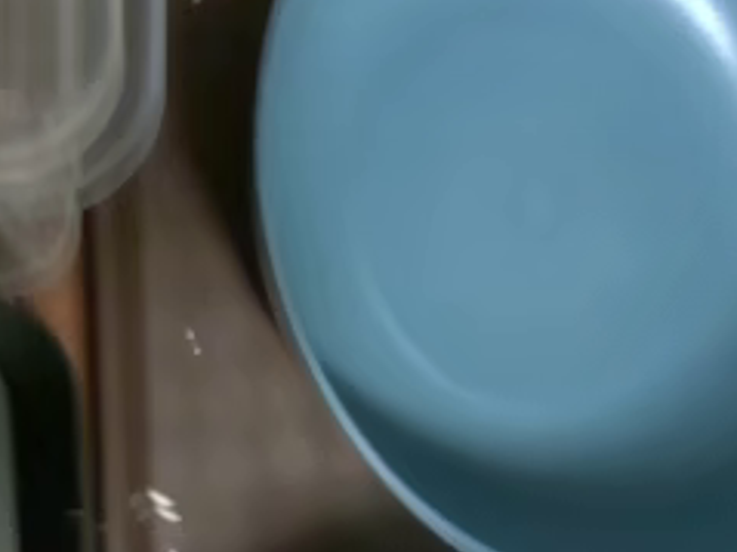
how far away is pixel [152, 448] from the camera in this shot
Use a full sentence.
From where the picture was taken, pixel [152, 448] is about 24.0 cm away.

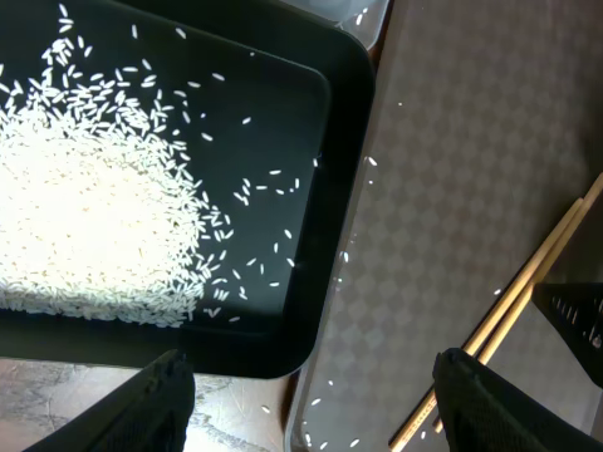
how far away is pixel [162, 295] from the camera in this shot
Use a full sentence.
From where the picture was taken, pixel [162, 295] is about 23.2 cm away.

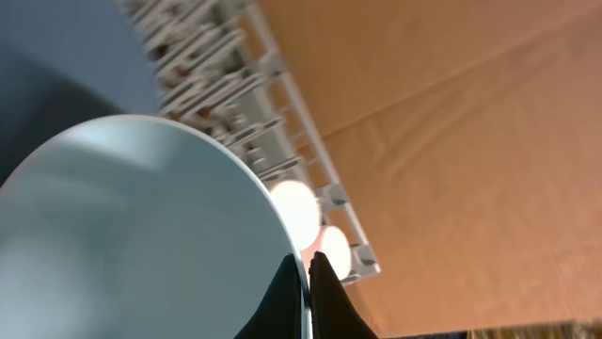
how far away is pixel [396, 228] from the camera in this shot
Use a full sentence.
From where the picture was taken, pixel [396, 228] is about 51.6 cm away.

